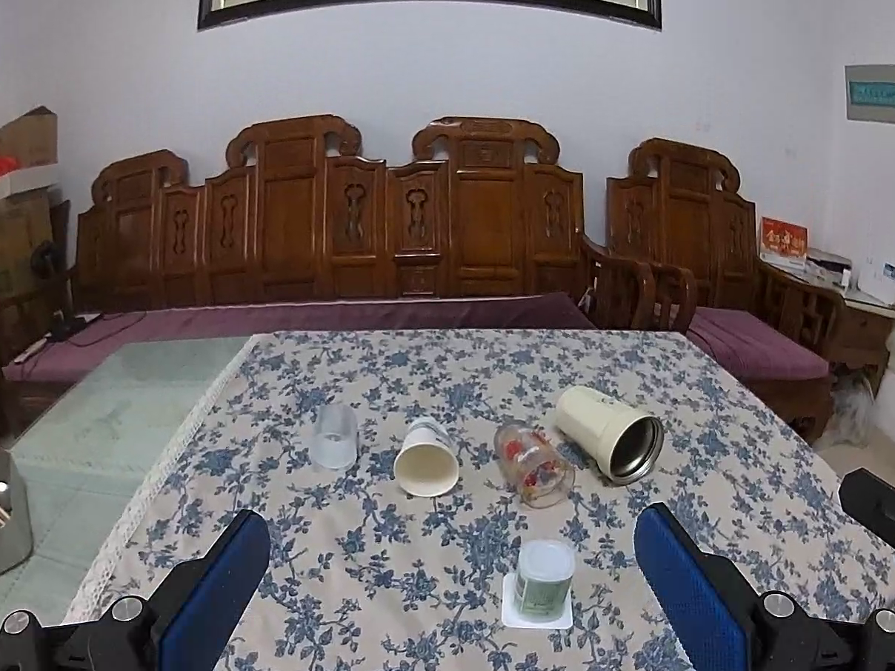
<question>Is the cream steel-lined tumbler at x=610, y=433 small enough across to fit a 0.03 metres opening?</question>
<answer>no</answer>
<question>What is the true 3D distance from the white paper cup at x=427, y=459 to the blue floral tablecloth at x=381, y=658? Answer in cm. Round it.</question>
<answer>approx 22 centimetres</answer>
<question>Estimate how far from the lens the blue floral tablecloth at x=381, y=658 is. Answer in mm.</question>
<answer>Approximately 321 millimetres.</answer>
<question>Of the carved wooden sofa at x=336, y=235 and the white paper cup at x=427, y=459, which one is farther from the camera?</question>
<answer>Farther: the carved wooden sofa</answer>
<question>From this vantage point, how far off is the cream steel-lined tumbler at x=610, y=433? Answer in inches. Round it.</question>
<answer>20 inches.</answer>
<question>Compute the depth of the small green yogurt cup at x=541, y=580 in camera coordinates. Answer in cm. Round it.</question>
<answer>Roughly 33 centimetres from the viewpoint.</answer>
